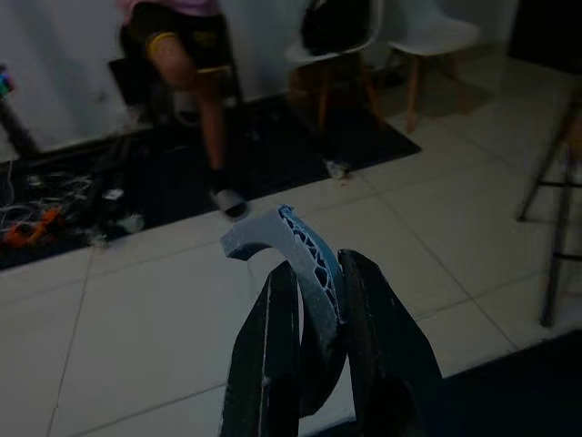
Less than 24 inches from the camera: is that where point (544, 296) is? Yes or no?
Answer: no
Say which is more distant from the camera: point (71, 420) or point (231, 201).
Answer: point (231, 201)
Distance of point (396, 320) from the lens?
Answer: 3 inches
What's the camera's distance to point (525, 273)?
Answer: 37 inches
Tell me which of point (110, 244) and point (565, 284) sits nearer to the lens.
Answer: point (565, 284)
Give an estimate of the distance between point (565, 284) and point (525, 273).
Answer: 3 inches
